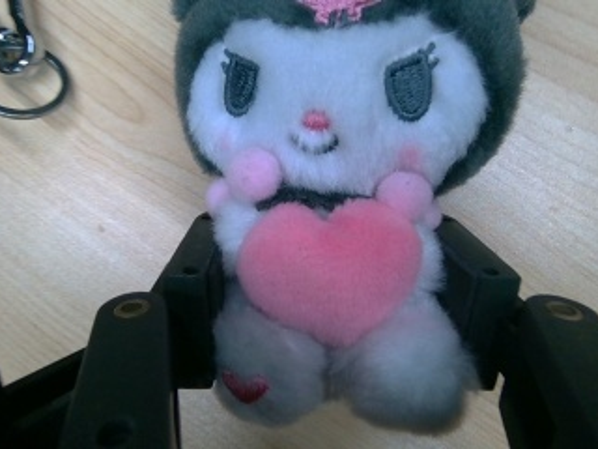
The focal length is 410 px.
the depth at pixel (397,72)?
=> Roughly 2.8 in from the viewpoint.
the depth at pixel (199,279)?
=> Roughly 2.9 in from the viewpoint.
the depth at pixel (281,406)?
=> Roughly 3.0 in from the viewpoint.
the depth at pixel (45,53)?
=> Roughly 5.5 in from the viewpoint.
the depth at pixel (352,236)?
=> Roughly 2.9 in from the viewpoint.
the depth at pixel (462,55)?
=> Roughly 2.9 in from the viewpoint.
